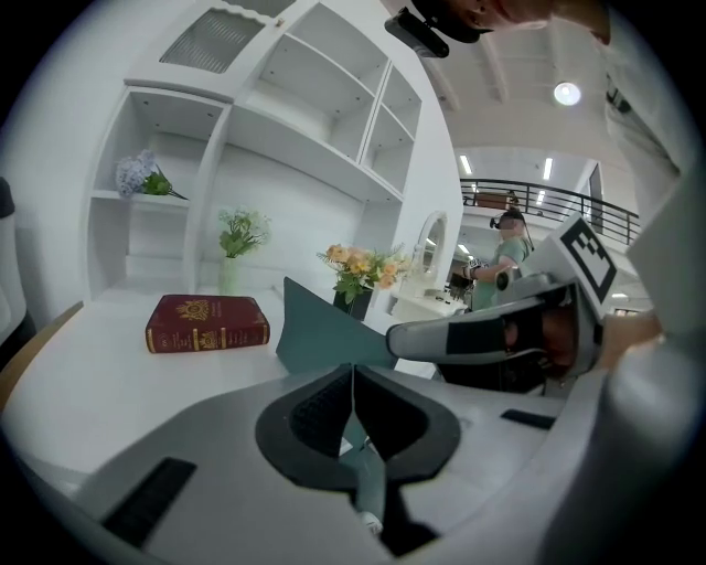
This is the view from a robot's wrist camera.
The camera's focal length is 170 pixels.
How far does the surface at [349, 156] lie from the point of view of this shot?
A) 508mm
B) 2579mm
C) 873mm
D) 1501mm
A)

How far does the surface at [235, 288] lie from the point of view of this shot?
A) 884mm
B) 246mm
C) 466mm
C)

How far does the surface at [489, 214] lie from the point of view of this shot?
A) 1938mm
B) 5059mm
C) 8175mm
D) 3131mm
D)

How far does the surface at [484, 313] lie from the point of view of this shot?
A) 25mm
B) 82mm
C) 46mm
B)

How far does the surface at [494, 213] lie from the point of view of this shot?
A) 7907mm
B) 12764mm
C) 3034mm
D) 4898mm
C)

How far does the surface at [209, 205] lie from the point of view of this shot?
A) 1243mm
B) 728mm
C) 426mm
C)

